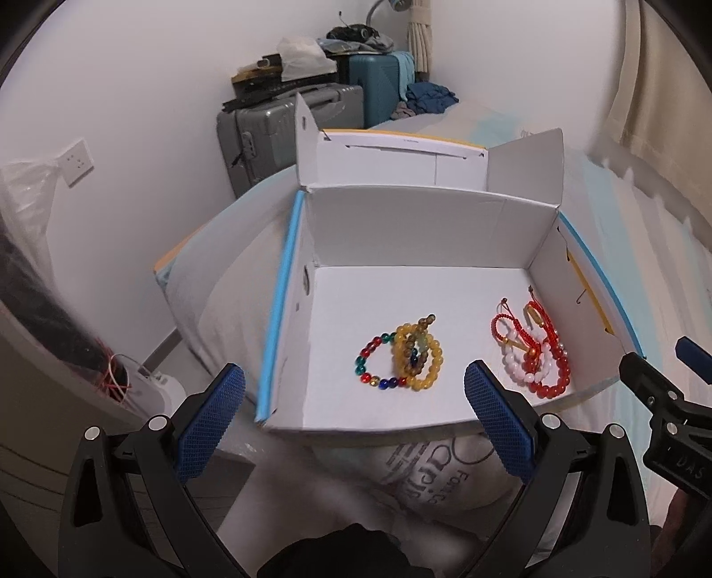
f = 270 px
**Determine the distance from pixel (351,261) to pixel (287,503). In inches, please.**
29.5

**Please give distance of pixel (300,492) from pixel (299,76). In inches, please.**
49.6

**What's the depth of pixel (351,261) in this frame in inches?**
14.2

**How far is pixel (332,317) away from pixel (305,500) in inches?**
26.7

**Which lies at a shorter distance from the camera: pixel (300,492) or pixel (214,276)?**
pixel (214,276)

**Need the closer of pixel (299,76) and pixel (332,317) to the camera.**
pixel (332,317)

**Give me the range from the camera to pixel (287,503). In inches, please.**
24.5

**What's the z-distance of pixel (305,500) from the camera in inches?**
24.9

